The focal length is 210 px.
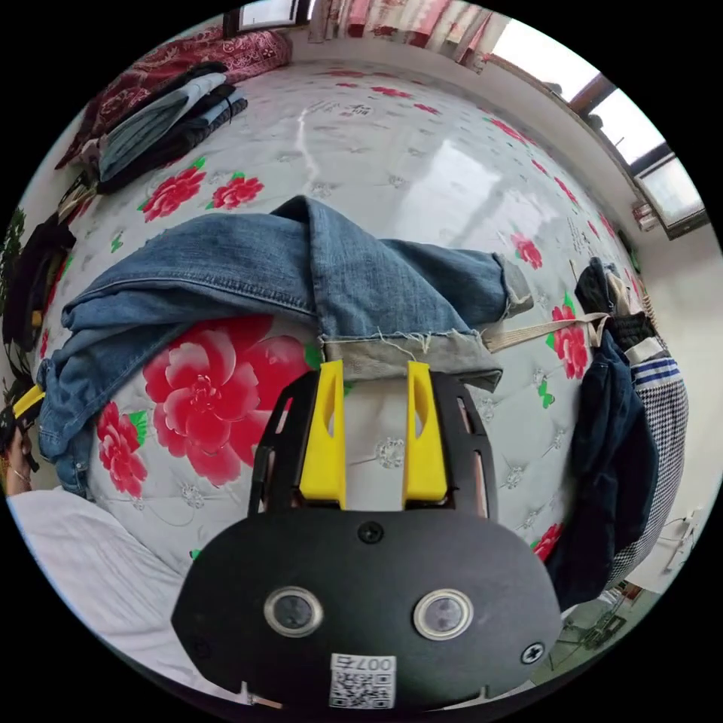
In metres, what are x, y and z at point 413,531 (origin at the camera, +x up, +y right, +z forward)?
(-0.041, 0.013, 0.044)

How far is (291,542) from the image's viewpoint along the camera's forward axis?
4.1cm

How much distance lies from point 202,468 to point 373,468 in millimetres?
189

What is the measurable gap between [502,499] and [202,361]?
0.412 meters

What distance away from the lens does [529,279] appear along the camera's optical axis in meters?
0.266

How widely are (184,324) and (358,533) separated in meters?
0.256

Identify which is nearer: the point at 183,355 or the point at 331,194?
the point at 183,355

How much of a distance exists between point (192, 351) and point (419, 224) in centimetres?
32.6

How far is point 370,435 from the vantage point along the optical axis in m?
0.205

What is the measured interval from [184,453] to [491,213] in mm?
578

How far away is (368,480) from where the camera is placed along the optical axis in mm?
200

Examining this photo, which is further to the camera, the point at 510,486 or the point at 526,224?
the point at 526,224

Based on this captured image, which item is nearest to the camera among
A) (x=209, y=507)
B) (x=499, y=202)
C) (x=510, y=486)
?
(x=209, y=507)

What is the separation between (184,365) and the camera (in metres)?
0.185

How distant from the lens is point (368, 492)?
0.199m

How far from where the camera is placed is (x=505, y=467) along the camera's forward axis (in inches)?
8.83

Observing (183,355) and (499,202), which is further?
(499,202)

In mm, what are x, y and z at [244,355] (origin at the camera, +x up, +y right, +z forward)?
(14, -120, 196)

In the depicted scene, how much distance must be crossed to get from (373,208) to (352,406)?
256 mm

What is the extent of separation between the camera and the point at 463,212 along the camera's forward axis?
261 mm

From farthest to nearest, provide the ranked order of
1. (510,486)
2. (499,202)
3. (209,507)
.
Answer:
1. (499,202)
2. (510,486)
3. (209,507)

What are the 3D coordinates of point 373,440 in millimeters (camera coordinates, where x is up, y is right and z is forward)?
(-72, 12, 205)

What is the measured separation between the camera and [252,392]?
0.633ft
